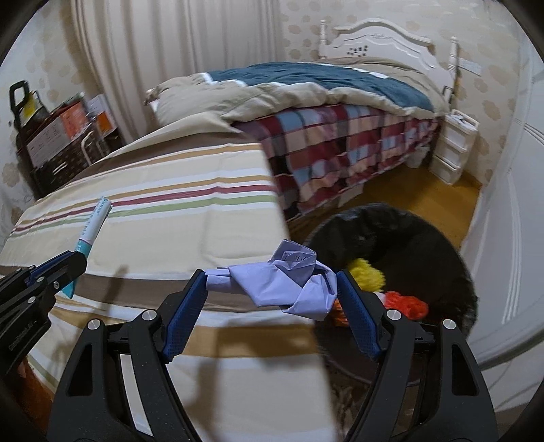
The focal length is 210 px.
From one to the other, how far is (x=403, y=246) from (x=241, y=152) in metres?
0.31

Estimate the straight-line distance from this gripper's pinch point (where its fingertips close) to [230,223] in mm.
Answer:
94

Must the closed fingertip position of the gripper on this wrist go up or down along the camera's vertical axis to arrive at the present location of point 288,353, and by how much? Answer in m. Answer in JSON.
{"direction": "down", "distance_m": 0.053}

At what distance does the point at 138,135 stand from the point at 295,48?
2047mm

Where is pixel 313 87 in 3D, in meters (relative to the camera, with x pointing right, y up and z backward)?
(0.115, 0.370, -0.500)

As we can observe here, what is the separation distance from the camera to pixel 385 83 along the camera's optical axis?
33.36 inches

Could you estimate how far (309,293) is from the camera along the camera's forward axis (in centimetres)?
10.0

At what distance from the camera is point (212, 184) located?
0.832 feet

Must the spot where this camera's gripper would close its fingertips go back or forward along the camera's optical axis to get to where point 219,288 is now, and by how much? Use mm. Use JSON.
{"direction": "back", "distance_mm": 24}

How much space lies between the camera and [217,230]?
0.655ft

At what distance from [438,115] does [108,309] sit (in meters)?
1.74

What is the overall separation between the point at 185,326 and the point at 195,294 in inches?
0.74

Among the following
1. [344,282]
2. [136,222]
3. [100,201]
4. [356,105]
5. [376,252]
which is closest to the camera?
[344,282]

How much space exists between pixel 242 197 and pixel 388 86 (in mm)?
1086

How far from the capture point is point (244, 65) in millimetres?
1782

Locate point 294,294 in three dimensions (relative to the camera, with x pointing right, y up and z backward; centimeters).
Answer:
(1.1, -3.7, -9.9)

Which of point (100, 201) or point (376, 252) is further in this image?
point (376, 252)

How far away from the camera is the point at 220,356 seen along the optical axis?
0.387 ft

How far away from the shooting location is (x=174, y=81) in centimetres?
85.4

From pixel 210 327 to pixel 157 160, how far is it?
0.30m

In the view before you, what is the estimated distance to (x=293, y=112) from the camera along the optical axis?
0.50 m

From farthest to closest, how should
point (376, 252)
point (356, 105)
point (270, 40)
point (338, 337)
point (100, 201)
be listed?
point (270, 40), point (356, 105), point (376, 252), point (338, 337), point (100, 201)

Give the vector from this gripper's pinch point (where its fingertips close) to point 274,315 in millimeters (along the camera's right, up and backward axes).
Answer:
(0, -32, -9)

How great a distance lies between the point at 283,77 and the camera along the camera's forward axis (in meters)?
0.55

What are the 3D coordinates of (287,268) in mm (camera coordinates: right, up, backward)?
(7, -25, -105)

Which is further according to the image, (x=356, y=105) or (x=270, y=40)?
(x=270, y=40)

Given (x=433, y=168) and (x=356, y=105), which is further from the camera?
(x=433, y=168)
